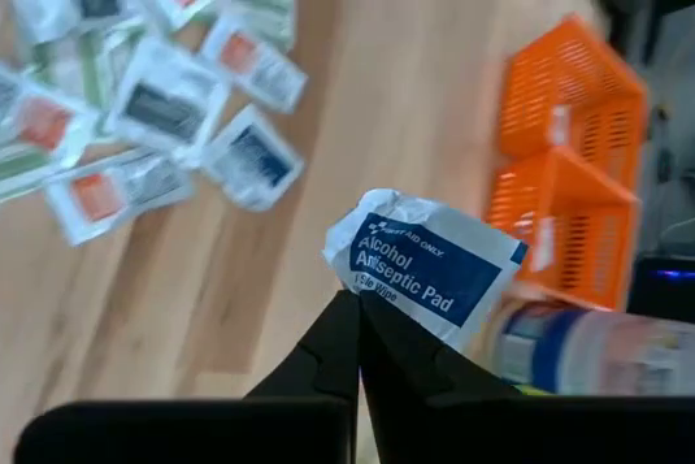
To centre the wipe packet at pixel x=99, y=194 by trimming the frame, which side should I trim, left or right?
right
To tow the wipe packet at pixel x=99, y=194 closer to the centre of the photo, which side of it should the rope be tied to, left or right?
right
